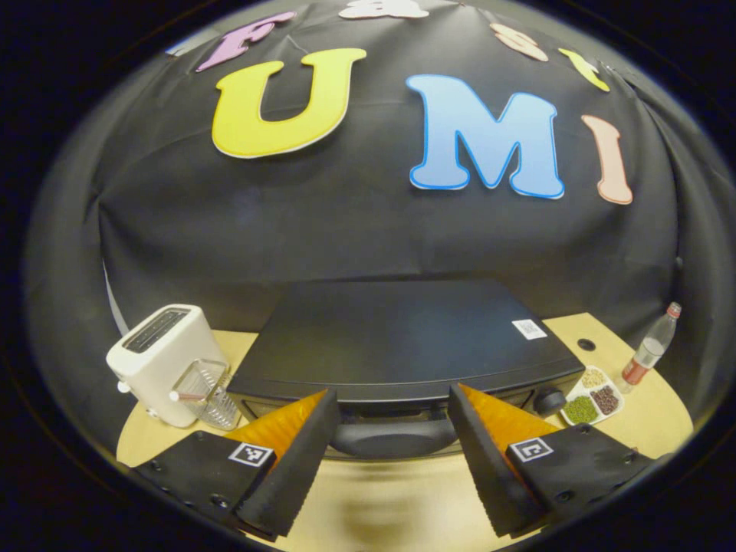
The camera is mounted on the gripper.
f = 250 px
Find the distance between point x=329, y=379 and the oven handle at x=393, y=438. 7.7 cm
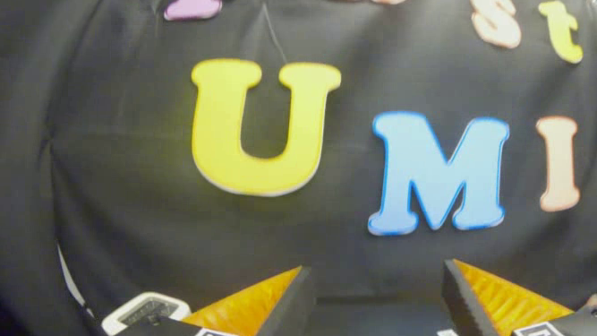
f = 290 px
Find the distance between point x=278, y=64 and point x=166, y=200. 47.0 cm
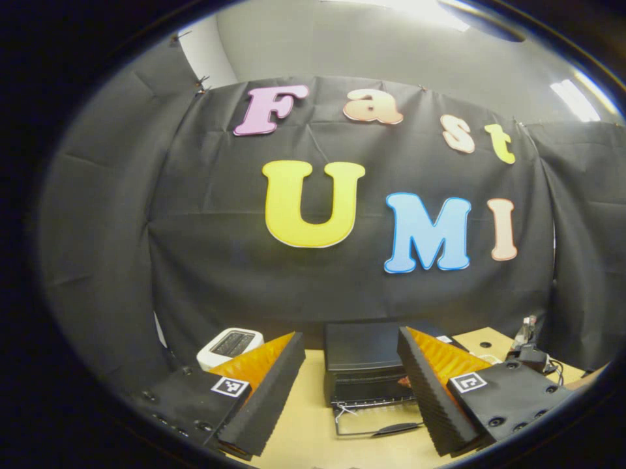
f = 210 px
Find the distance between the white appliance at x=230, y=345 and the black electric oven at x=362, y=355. 34.1 cm
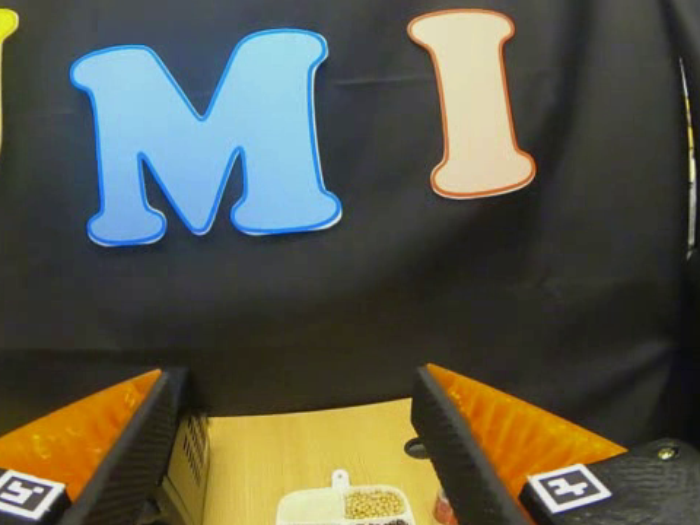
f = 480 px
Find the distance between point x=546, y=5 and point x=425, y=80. 26.4 cm
